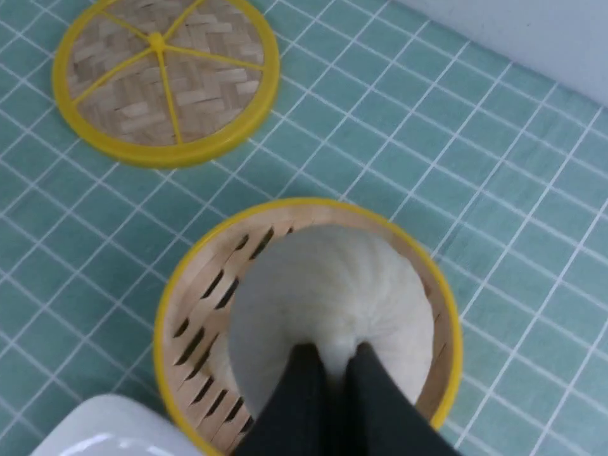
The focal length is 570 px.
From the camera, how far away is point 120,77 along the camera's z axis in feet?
1.58

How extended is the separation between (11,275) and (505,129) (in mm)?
434

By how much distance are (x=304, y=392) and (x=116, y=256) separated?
0.40 meters

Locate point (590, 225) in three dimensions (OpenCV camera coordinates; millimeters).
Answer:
(236, -2, 479)

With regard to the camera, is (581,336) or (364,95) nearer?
(581,336)

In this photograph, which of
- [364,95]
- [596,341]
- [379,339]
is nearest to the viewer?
[379,339]

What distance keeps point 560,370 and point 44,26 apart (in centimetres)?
55.1

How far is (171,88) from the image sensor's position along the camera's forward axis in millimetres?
479

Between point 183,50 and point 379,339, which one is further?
point 183,50

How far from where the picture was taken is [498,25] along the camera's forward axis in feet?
1.66

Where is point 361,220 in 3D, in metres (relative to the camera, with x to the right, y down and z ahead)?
(0.041, -0.006, 0.410)

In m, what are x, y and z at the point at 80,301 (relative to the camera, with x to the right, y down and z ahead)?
(-0.175, 0.058, 0.448)

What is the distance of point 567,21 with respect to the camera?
0.46 m

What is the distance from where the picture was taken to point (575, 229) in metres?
0.48

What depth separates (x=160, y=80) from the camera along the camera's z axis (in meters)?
0.48

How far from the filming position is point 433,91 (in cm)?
52.3

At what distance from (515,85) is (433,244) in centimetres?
17.8

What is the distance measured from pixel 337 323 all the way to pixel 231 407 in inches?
11.23

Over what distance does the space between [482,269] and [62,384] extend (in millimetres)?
337

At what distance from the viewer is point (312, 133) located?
1.655 ft

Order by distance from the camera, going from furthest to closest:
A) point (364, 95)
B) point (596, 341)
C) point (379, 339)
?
1. point (364, 95)
2. point (596, 341)
3. point (379, 339)

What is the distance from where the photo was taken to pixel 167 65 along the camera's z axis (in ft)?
1.60

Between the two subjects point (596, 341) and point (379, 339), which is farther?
point (596, 341)
